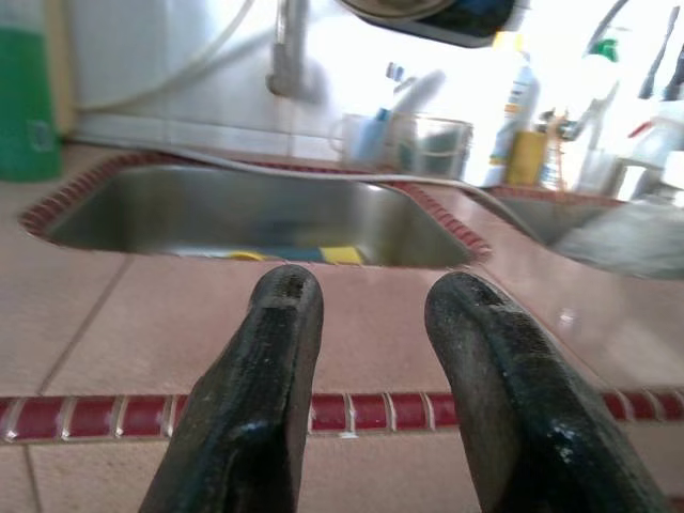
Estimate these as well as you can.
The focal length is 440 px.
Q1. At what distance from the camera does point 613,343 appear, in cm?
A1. 28.9 centimetres

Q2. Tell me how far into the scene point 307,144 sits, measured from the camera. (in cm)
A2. 69.5 centimetres

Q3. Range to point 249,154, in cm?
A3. 66.4 centimetres

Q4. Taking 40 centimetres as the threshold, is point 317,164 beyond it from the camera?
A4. yes

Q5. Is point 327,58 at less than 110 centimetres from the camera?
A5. yes

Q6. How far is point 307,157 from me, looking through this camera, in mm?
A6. 703 millimetres

